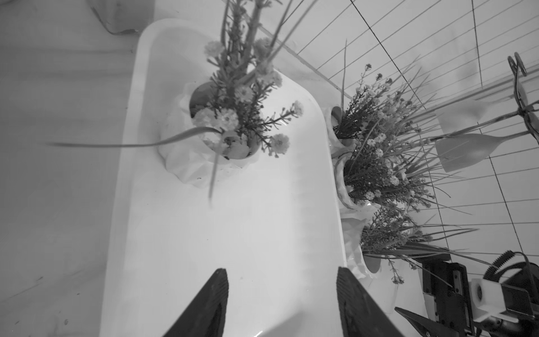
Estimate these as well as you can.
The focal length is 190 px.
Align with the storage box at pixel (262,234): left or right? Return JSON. {"result": "left"}
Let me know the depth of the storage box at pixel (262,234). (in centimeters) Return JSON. {"result_cm": 26.0}
